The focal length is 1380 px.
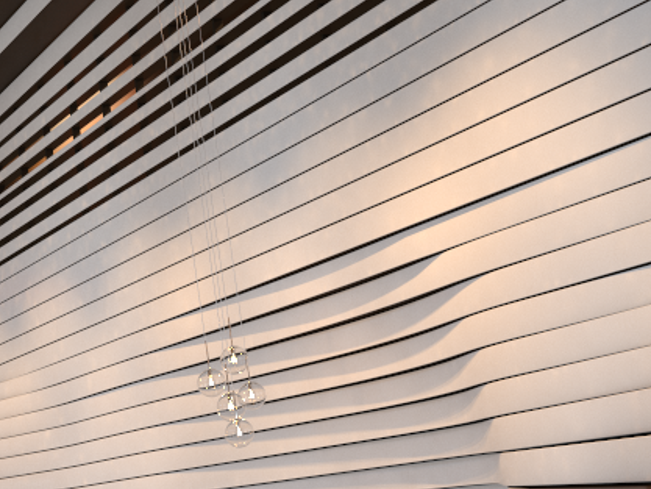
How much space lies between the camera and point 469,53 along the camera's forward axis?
7207 millimetres

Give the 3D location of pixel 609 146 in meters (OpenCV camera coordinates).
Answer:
(1.24, -0.41, 6.45)

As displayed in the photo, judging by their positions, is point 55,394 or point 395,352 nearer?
point 395,352

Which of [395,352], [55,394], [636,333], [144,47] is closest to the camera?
[636,333]

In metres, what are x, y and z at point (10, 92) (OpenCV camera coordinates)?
(-2.78, -1.34, 12.31)

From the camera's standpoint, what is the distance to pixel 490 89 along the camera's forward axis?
708 centimetres

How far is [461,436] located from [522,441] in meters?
1.32

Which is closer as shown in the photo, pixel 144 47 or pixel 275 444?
pixel 275 444

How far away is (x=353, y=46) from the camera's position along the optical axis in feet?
26.5

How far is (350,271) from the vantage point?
26.7 feet

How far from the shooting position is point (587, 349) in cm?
644

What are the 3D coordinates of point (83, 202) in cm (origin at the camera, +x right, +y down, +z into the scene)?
(-191, -34, 1099)

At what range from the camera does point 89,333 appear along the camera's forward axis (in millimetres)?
11013

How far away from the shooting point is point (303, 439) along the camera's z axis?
9.12 metres

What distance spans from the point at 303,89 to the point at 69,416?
14.1 feet

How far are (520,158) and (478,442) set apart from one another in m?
1.74

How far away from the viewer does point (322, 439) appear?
29.5 ft

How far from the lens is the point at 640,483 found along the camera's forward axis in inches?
217

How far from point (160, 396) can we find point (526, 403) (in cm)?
401

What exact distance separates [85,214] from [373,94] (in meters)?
3.83

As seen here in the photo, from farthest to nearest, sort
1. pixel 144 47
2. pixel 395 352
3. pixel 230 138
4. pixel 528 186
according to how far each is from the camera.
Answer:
pixel 144 47, pixel 230 138, pixel 395 352, pixel 528 186

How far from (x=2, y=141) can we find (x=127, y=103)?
2806 mm

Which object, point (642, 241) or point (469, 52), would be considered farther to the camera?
point (469, 52)
